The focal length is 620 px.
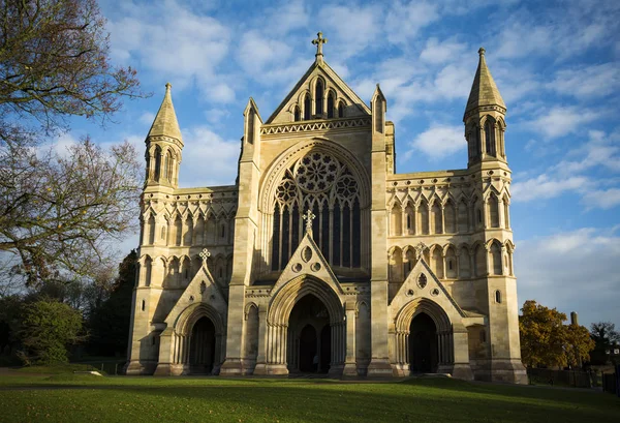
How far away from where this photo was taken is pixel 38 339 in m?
45.6

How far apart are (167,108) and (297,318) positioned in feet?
55.5

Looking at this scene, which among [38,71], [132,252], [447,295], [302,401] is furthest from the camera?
[132,252]

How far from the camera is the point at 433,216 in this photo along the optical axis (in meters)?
36.5

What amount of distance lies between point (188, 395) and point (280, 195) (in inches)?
886

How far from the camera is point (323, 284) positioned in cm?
3412

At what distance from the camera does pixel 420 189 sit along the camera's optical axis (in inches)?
1454

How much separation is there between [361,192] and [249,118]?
8532 millimetres

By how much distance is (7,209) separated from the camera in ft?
40.7

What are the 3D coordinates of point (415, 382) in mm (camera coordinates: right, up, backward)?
(4408, -7096, -25906)

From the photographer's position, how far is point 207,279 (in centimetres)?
3672

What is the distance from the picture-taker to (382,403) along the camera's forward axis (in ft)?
56.0

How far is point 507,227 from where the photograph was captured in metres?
34.8

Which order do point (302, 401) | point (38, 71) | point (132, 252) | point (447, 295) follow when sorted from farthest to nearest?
point (132, 252) → point (447, 295) → point (302, 401) → point (38, 71)

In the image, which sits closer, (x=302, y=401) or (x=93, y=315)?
(x=302, y=401)

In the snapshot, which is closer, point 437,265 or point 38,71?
point 38,71

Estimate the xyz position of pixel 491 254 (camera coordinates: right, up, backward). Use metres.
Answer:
(9.97, -2.39, -34.22)

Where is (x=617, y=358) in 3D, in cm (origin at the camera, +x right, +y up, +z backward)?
(2141, -1022, -4334)

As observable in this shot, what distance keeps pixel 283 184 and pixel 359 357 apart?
12257 mm

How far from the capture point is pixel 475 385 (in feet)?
84.9

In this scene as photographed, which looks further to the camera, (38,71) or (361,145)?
(361,145)

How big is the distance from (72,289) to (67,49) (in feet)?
207

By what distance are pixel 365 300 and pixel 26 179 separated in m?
22.7
